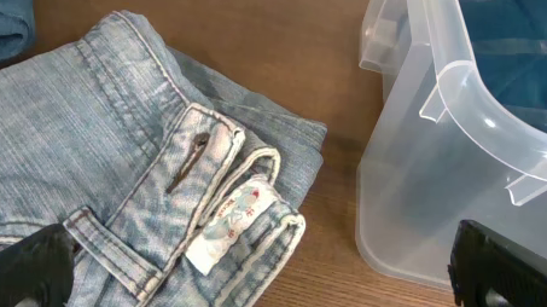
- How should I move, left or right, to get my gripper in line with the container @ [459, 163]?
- Confirmed: right.
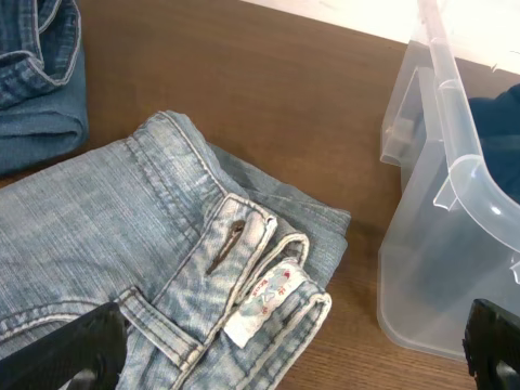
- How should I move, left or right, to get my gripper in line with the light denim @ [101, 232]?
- Confirmed: left.
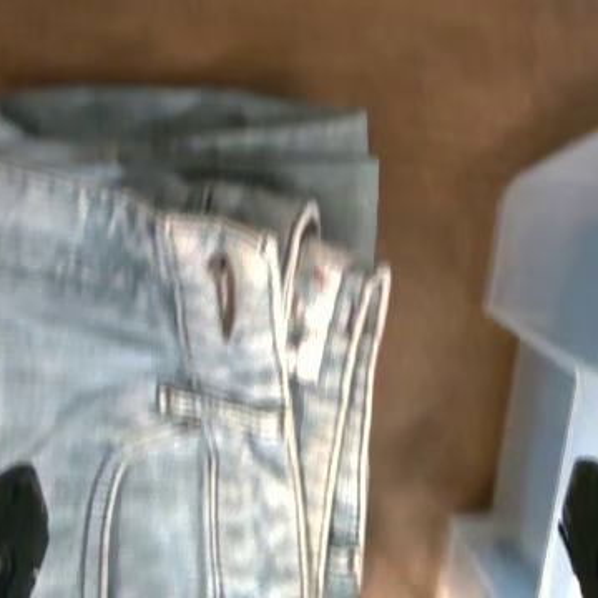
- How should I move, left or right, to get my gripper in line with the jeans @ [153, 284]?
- Confirmed: left.
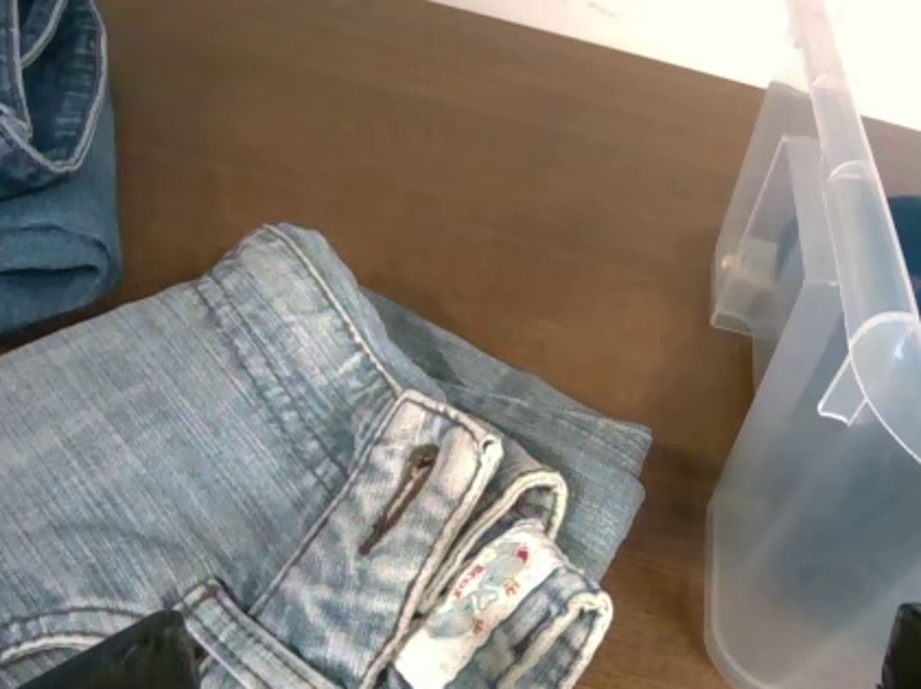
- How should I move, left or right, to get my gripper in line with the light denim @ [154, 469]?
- Confirmed: left.
